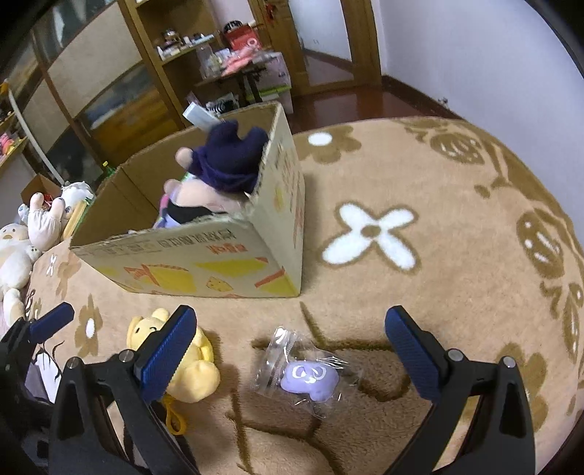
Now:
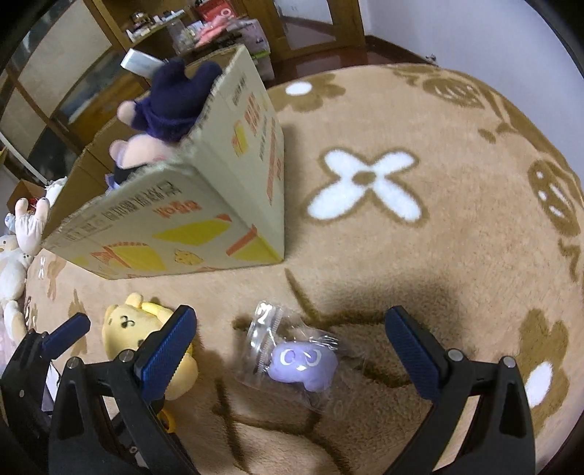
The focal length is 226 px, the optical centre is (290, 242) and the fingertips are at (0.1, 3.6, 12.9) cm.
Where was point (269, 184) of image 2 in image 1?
[294, 232]
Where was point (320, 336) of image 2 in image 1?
[326, 357]
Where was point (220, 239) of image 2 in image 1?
[254, 274]
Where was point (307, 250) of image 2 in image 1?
[319, 287]
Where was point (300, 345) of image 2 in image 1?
[309, 363]
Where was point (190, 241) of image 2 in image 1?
[227, 272]
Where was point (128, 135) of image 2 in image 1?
[169, 167]
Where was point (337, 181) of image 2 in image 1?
[348, 232]
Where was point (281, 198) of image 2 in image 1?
[301, 242]
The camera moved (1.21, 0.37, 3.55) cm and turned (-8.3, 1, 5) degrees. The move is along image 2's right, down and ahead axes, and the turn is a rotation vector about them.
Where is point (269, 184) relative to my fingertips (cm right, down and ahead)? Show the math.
Same point in image 1: (294, 232)
Lens distortion: small
Corrected for the turn = (294, 232) rotated by (8.3, -1, -5) degrees = (288, 199)
Shift in x = 288 − 269 = 19 px
Pixels from centre = 288 − 290 = -2 px
Depth = (focal length × move right − pixels from centre × move ahead) / shift = (226 × 1.21 − (-2) × 3.55) / 19 = (273.46 − (-7.1)) / 19 = 280.56 / 19 = 14.8 cm
Right of the camera = (x − centre x) × depth / focal length = (269 − 290) × 14.8 / 226 = -1.4 cm
Down from the camera = (y − centre y) × depth / focal length = (184 − 242) × 14.8 / 226 = -3.8 cm
From the fingertips = (right, down, depth) − fingertips = (-1.4, -3.8, 14.8) − (0.1, 3.6, 12.9) = (-1.5, -7.4, 1.9) cm
Between the fingers? no
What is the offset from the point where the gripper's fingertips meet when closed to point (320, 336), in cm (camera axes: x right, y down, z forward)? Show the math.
Same point in image 1: (326, 357)
Lens distortion: too large to triangulate
Estimated depth ≈ 12.8 cm
Right of the camera ≈ 1.8 cm
Down from the camera ≈ 5.7 cm
From the fingertips = (right, down, depth) − fingertips = (1.8, 5.7, 12.8) − (0.1, 3.6, 12.9) = (1.7, 2.1, -0.1) cm
Between the fingers? no
